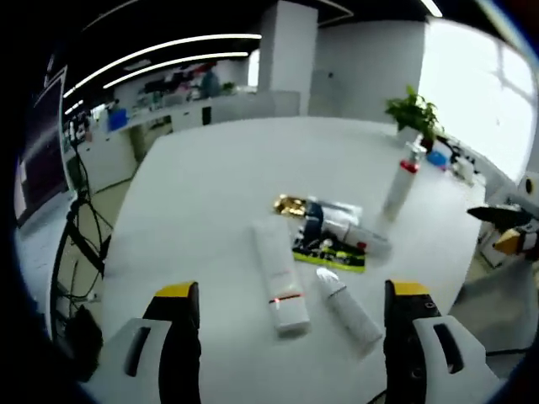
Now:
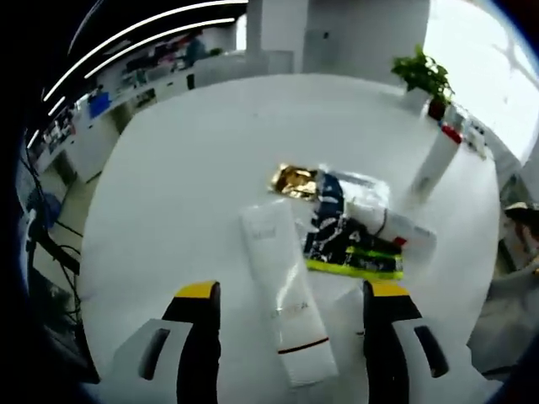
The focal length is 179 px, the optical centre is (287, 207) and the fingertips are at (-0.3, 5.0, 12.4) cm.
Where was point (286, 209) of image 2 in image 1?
[282, 223]
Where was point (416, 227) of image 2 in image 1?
[375, 236]
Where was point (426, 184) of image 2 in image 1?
[392, 207]
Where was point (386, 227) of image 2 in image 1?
[349, 235]
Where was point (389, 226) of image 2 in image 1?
[351, 235]
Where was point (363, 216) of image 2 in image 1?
[333, 229]
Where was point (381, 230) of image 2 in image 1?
[346, 237]
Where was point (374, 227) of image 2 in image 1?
[341, 236]
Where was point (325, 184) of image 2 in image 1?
[311, 209]
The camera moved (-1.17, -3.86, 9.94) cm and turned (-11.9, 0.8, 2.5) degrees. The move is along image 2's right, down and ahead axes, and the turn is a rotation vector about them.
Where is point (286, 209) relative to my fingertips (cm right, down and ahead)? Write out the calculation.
In image 1: (282, 223)
Lens distortion: small
Corrected for the turn = (282, 223) rotated by (11.9, -0.8, -2.5) degrees = (279, 186)
Shift in y = 186 - 209 = -23 px
Pixels from centre = 186 - 207 = -21 px
Depth = (focal length · move down - pixels from centre · move ahead) / shift = (179 · (-3.86) - (-21) · 9.94) / (-23) = (-690.94 - (-208.74)) / (-23) = -482.2 / (-23) = 21.0 cm
Right of the camera = (x - centre x) · depth / focal length = (286 - 287) · 21.0 / 179 = -0.1 cm
Down from the camera = (y - centre y) · depth / focal length = (209 - 207) · 21.0 / 179 = 0.2 cm
Offset = (right, down, depth) - fingertips = (-0.1, 0.2, 21.0) - (-0.3, 5.0, 12.4) = (0.2, -4.8, 8.6) cm
Between the fingers? no
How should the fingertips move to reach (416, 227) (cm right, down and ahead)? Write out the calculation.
In image 1: (375, 236)
Lens distortion: too large to triangulate
Depth by eye ≈ 16.6 cm
Right of the camera ≈ 14.9 cm
Down from the camera ≈ 2.4 cm
Offset = (right, down, depth) - fingertips = (14.9, 2.4, 16.6) - (-0.3, 5.0, 12.4) = (15.2, -2.6, 4.2) cm
Between the fingers? no
